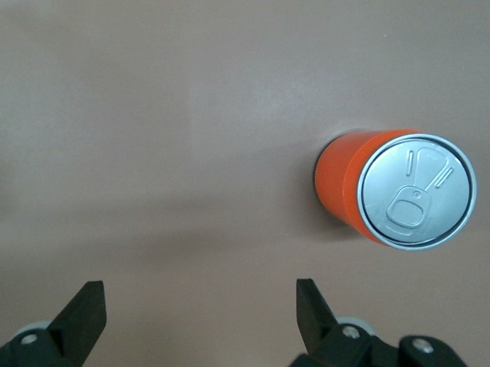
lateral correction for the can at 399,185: Right
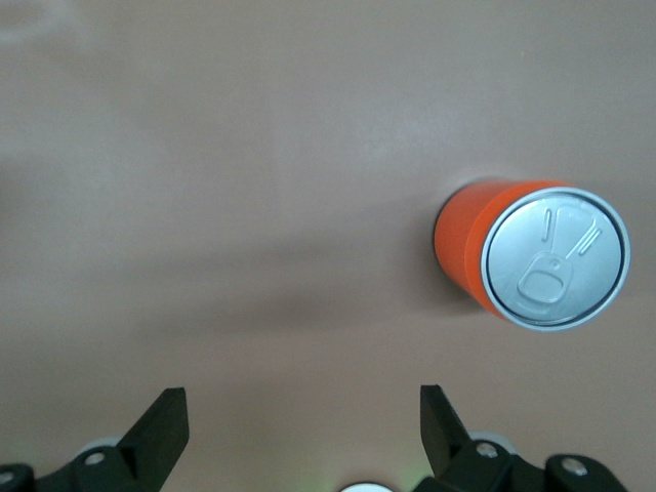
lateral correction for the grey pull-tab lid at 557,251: Right
